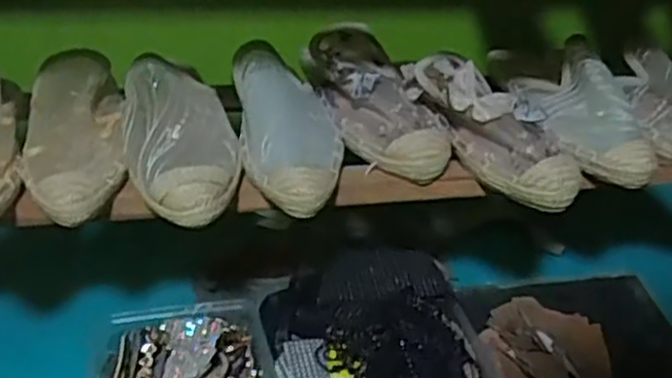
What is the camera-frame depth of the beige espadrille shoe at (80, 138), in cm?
57.8
